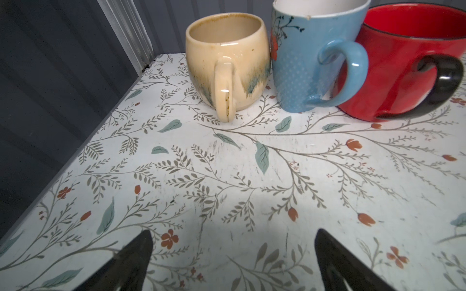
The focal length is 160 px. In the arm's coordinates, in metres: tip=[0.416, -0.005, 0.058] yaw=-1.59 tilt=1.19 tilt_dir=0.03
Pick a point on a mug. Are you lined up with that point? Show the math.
Mug: at (241, 70)
Going straight down, the gripper lands at: (238, 255)
Error right in the image ≈ 0.014 m
Error up in the image ≈ 0.137 m
Image right, in the arm's axes = (cos(yaw), sin(yaw)) = (cos(-1.59), sin(-1.59)) = (-0.019, -1.000)
Image up, in the arm's axes = (-sin(yaw), cos(yaw)) = (1.000, -0.019)
Move = error right · image right + error up · image up = 0.014 · (-0.019, -1.000) + 0.137 · (1.000, -0.019) = (0.137, -0.017) m
Target = tip + move = (0.416, -0.005) + (0.137, -0.017) = (0.553, -0.022) m
Length of the move = √(0.137² + (-0.017)²) = 0.138 m
Lined up (within 0.02 m)? 0.138 ≥ 0.02, so no
